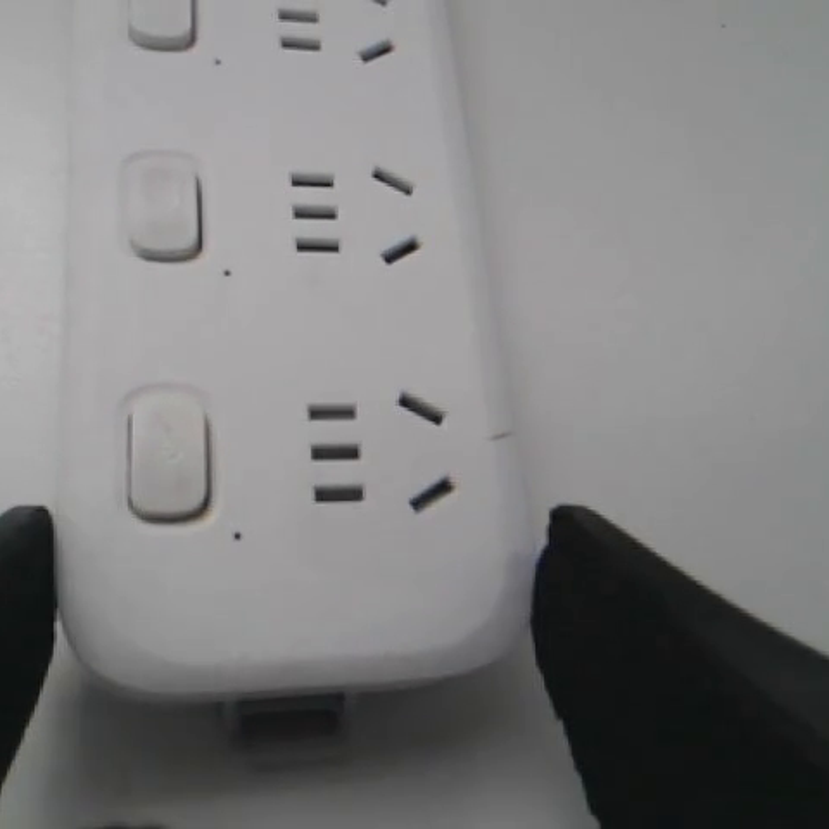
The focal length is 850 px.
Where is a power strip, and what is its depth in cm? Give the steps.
Position in the image: (291, 499)
Edge pixels: (66, 349), (496, 349)
Span in the image = 496 - 66 = 430 px
Actual span ~ 6.7 cm
Depth = focal length * actual span / span in the image = 850 * 6.7 / 430 = 13.2 cm
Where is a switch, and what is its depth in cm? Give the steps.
Position in the image: (168, 423)
Edge pixels: (168, 391), (168, 520)
Span in the image = 520 - 391 = 129 px
Actual span ~ 1.9 cm
Depth = focal length * actual span / span in the image = 850 * 1.9 / 129 = 12.5 cm
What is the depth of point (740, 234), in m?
0.188
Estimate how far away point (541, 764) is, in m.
0.143
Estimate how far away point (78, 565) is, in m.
0.115
